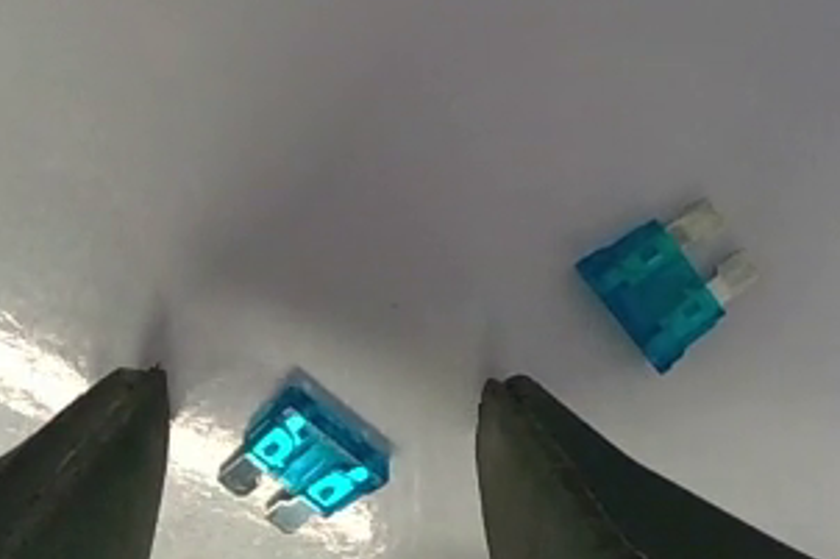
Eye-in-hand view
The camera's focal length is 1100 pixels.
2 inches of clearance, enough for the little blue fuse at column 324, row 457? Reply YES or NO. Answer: YES.
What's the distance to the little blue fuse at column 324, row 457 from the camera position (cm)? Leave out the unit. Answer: 15.3
